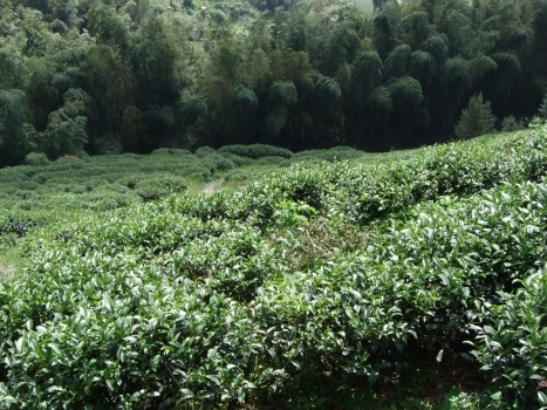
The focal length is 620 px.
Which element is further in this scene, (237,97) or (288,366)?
(237,97)

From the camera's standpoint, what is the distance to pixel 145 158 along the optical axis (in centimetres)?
2328

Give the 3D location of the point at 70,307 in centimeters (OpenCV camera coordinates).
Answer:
(-135, 68, 409)

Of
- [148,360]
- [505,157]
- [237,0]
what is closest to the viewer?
[148,360]

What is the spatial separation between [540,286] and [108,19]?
27.7m

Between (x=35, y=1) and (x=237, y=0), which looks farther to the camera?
(x=237, y=0)

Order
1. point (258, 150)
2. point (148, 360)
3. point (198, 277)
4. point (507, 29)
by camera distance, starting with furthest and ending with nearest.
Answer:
point (507, 29) > point (258, 150) > point (198, 277) > point (148, 360)

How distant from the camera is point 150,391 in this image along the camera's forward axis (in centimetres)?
336

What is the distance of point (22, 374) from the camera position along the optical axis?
3353 millimetres

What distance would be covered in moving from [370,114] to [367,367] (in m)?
27.1

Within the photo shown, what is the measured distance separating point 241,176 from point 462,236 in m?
15.6

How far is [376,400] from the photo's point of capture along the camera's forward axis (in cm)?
369

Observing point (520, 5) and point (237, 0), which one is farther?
point (237, 0)

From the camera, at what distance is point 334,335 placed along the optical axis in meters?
3.58

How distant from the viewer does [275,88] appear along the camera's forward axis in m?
28.3

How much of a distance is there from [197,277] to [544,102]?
88.0 ft

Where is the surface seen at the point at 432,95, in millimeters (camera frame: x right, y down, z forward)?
(7840, -5397, 30422)

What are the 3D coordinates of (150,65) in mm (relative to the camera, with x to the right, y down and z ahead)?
(-5760, -6553, 28524)

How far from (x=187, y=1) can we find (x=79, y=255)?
5627cm

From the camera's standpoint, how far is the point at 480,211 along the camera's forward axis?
463 centimetres

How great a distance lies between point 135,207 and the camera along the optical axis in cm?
916

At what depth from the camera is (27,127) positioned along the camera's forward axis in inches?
1003

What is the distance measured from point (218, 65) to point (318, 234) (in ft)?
81.1
